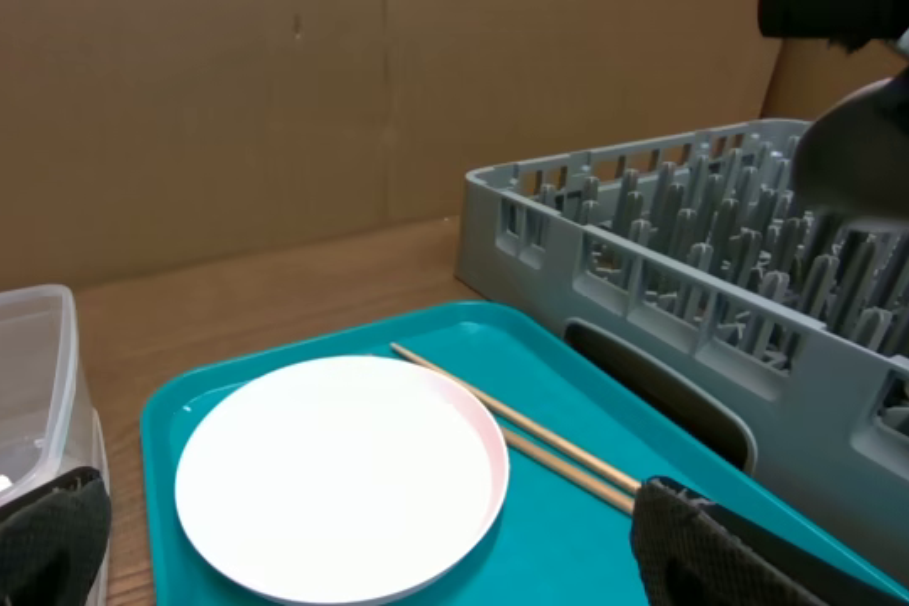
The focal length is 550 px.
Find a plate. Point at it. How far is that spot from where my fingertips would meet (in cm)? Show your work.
Where the fingertips would meet: pixel (369, 498), depth ≈ 9.5 cm
Plate: pixel (340, 485), depth ≈ 31.3 cm
Ahead = object depth - fingertip depth = 31.3 - 9.5 = 21.8 cm
Right of the fingertips ≈ -1.8 cm
Down from the fingertips ≈ 7.0 cm
Straight-line distance = √(ahead² + right² + down²) = √(21.8² + (-1.8)² + 7.0²) = 23.0 cm
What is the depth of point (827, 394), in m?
0.27
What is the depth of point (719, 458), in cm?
30.9
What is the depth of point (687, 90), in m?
0.79
